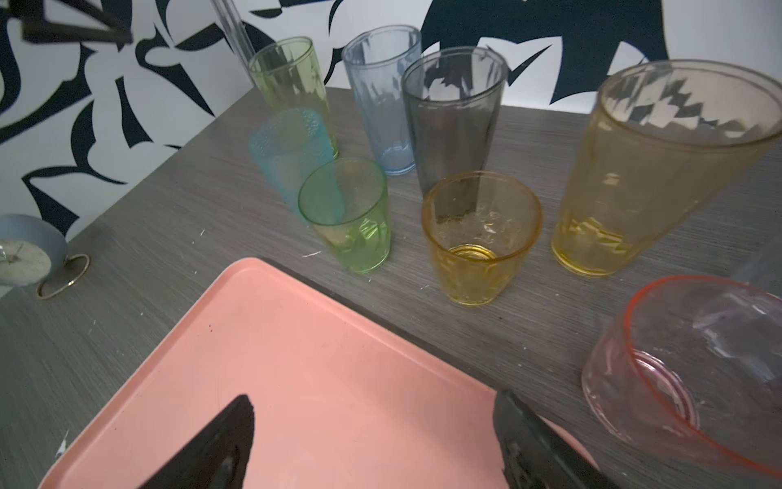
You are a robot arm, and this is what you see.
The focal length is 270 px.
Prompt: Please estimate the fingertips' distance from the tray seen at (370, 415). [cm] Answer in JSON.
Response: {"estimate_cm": 15.0}

